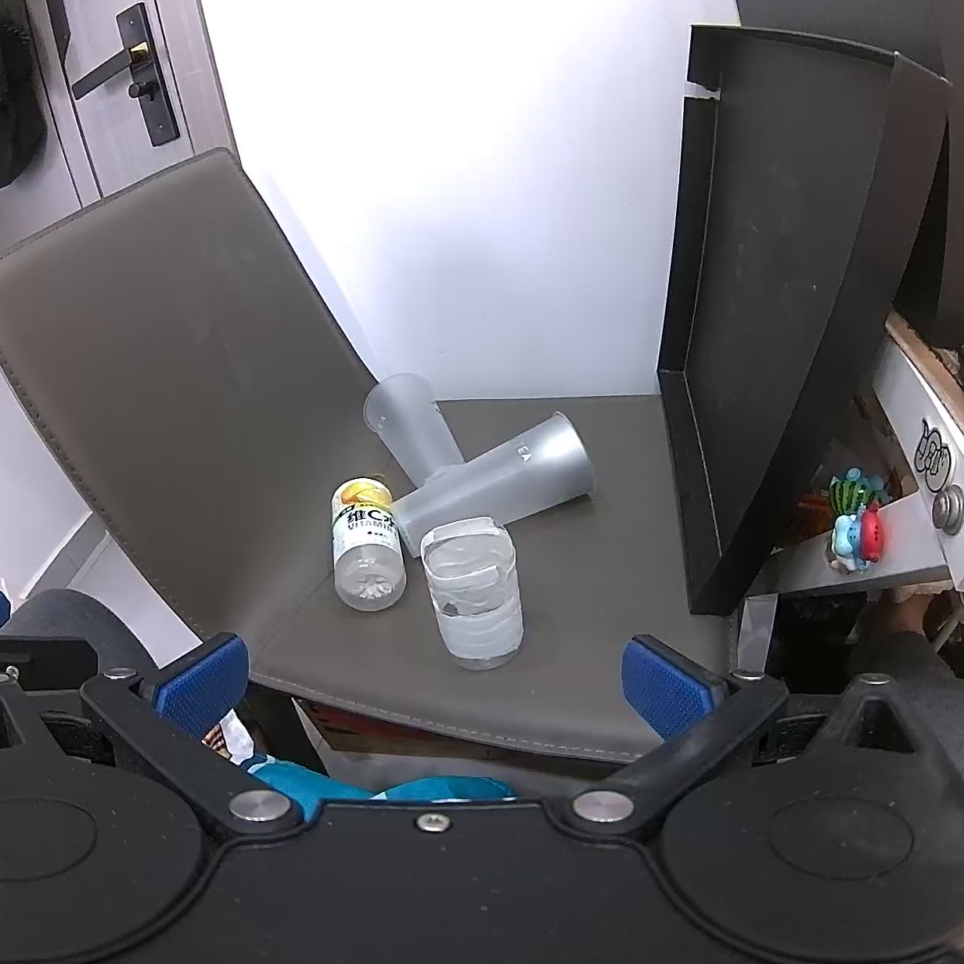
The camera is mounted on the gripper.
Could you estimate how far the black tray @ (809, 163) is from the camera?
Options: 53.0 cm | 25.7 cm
25.7 cm
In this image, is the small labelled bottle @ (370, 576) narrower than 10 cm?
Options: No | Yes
Yes
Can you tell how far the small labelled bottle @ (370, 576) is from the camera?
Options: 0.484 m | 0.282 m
0.484 m
